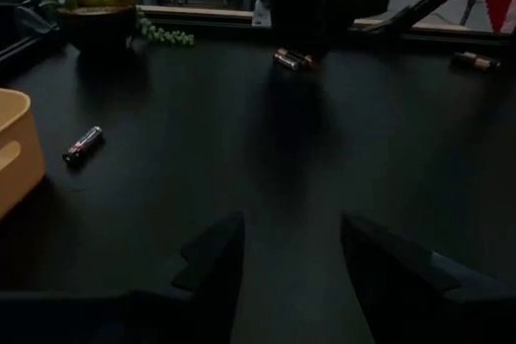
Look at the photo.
### sideways move needed to align with the single battery located at column 83, row 143, in centimetres? Leave out the unit. Positive means left.
+16.1

### Forward gap along the tool axis between gripper tips and the single battery located at column 83, row 143, in centimetres? Leave out the unit.
16.2

